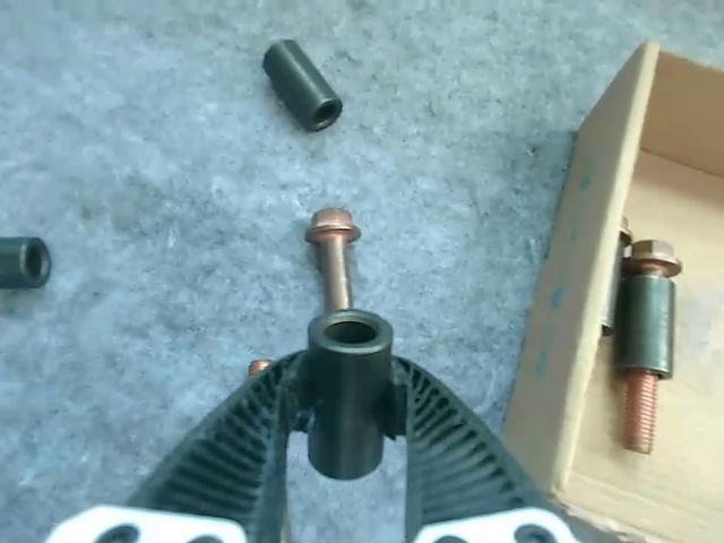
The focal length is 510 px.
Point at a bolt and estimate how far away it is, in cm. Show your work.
Position in the image: (333, 231)
Opposite edges: (325, 208), (352, 301)
Apparent size = √((352 − 325)² + (301 − 208)²) = 97 px
True size ≈ 3.5 cm
Depth = focal length × true size ÷ apparent size = 510 × 3.5 ÷ 97 = 18.4 cm
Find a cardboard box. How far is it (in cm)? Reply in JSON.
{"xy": [647, 164], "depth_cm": 21.9}
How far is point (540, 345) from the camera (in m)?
0.169
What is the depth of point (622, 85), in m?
0.181
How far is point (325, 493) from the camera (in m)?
0.167
